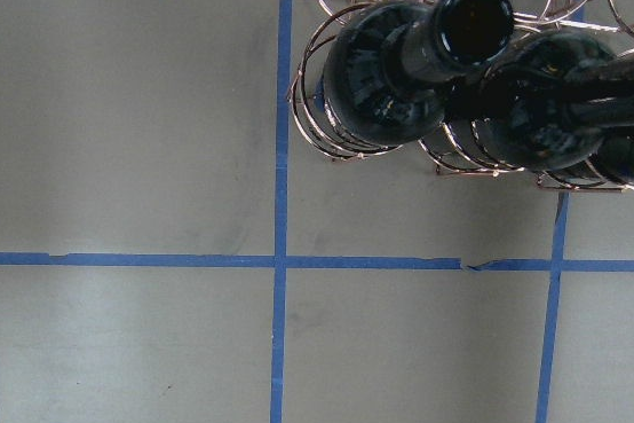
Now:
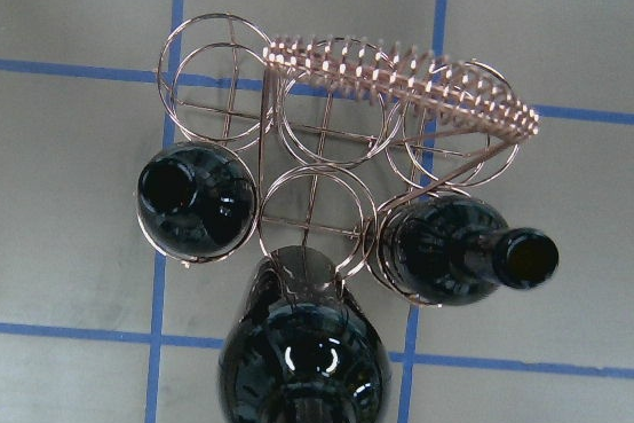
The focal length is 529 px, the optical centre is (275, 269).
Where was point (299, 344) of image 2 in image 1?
moved
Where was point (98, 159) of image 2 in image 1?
[206, 58]
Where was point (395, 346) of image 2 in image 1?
[541, 254]
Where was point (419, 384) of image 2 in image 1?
[570, 293]
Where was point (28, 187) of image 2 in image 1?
[126, 96]
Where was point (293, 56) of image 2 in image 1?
out of view
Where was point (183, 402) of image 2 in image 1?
[314, 330]
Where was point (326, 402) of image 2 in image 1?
moved
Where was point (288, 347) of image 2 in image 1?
moved
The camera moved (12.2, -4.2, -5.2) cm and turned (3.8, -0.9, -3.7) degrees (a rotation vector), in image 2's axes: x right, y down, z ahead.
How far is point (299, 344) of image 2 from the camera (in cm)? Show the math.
Match in image 1: it moved, so can't triangulate
Estimated depth ≈ 20.2 cm
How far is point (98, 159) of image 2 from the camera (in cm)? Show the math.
Match in image 1: (206, 58)
Lens distortion: small
Corrected for the turn = (206, 58) rotated by (-3.8, 0.9, 3.7) degrees = (228, 94)
Disparity in x = 228 - 98 = 130 px
Pixels from centre = 228 - 275 = -47 px
Depth = (focal length * move right - pixels from centre * move ahead) / disparity = (529 * 12.2 - (-47) * (-5.2)) / 130 = (6453.8 - 244.4) / 130 = 6209.4 / 130 = 47.8 cm
